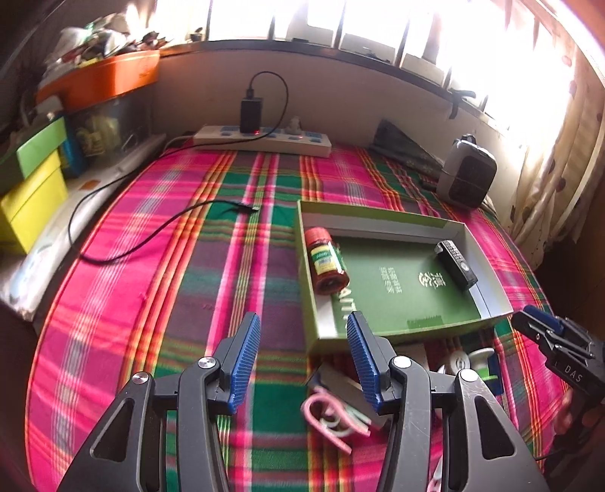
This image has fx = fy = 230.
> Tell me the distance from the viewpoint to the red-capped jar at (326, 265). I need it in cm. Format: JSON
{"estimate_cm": 18.4}
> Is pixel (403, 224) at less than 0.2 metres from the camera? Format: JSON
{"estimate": false}
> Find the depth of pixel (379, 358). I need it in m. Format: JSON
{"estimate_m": 0.077}
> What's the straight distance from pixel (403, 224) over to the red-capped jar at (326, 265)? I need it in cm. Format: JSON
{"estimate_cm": 13.9}
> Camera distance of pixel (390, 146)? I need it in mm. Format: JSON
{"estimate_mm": 472}
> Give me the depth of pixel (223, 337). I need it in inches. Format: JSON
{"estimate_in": 6.4}
